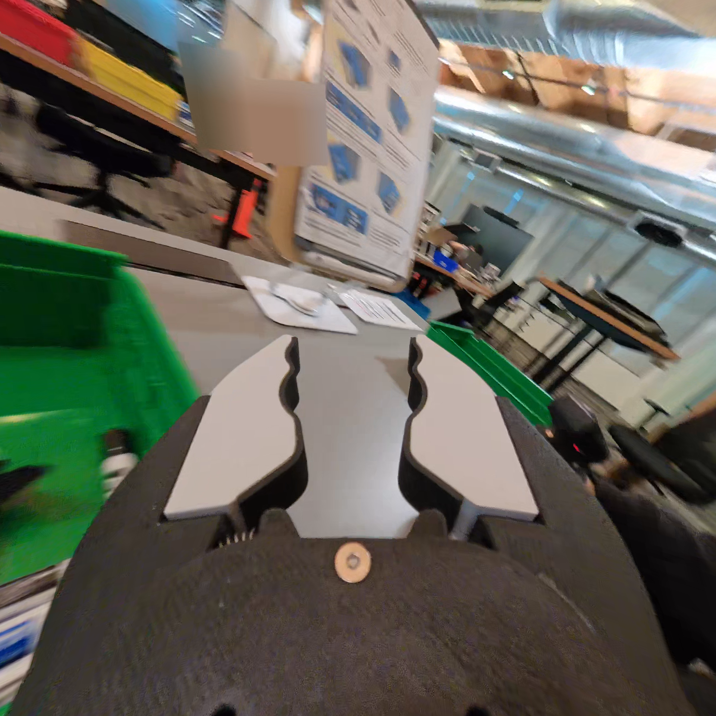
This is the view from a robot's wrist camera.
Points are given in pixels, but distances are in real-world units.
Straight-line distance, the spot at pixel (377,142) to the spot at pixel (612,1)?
10.0 ft.
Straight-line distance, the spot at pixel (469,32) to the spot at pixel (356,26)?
12.3 ft.
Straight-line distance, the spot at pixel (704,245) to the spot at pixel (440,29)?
16.2 ft.
